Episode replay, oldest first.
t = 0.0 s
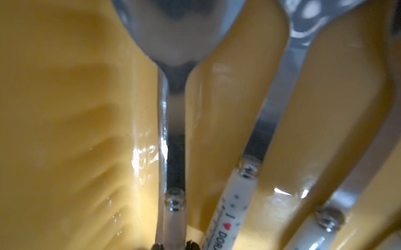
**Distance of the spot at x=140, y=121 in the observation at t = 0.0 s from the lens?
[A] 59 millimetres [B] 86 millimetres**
[B]

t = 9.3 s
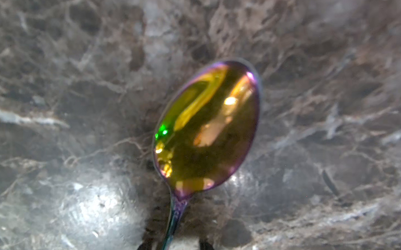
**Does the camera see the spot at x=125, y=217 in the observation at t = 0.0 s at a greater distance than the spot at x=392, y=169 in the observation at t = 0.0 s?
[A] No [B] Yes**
[B]

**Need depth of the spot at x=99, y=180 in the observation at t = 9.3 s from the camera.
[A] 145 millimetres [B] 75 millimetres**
[B]

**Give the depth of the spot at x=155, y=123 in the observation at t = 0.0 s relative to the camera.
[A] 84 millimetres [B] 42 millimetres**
[A]

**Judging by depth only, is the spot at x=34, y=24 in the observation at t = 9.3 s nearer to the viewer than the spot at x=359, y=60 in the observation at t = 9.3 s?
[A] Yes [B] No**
[A]

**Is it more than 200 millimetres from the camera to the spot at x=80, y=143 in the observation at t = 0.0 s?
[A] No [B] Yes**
[A]

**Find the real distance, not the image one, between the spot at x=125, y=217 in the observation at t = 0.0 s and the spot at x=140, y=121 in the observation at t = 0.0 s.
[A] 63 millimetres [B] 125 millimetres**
[A]

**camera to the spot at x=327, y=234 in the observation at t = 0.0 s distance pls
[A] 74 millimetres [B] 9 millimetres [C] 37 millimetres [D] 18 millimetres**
[A]

